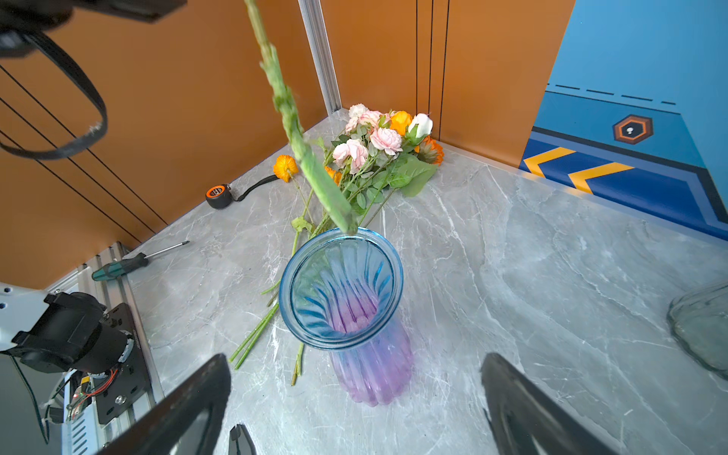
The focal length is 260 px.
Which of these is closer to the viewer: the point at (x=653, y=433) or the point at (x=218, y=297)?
the point at (x=653, y=433)
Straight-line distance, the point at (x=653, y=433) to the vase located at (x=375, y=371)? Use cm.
30.2 cm
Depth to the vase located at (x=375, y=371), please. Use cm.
26.8 cm
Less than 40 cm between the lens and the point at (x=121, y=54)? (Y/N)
N
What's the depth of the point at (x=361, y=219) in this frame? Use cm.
53.6 cm
